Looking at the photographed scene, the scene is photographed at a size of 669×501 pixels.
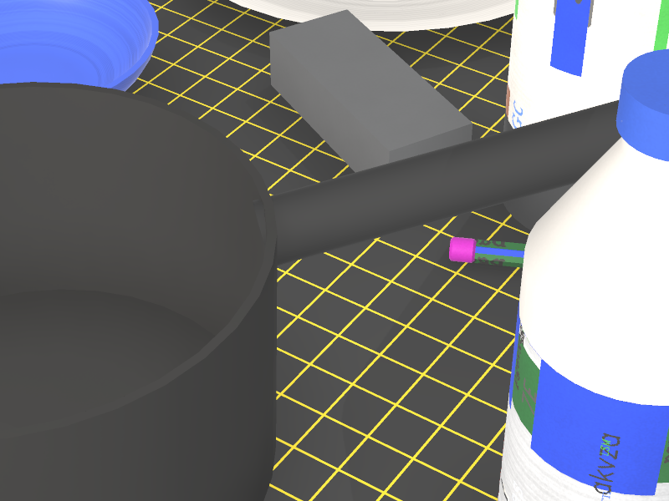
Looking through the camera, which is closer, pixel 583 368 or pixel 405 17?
pixel 583 368

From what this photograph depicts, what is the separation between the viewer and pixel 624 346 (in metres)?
0.376

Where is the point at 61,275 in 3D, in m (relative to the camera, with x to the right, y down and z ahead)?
(-0.104, 0.009, 0.579)

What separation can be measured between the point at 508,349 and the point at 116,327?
145 mm

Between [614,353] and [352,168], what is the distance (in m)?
0.283

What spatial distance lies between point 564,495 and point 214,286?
176mm

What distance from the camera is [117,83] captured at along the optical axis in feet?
2.114

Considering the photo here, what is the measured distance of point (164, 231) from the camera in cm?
55.2

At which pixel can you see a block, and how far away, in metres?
(360,93), 0.644 metres

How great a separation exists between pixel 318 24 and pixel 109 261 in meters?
0.173

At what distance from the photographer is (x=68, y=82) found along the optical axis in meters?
0.693

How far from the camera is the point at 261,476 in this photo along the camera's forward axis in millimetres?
496

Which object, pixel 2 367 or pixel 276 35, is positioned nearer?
pixel 2 367

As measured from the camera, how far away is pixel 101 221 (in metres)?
0.561

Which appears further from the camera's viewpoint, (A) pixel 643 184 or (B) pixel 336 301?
(B) pixel 336 301

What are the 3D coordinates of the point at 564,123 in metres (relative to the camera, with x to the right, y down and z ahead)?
(0.073, -0.040, 0.480)

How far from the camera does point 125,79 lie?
0.648 m

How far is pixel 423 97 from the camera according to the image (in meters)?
0.641
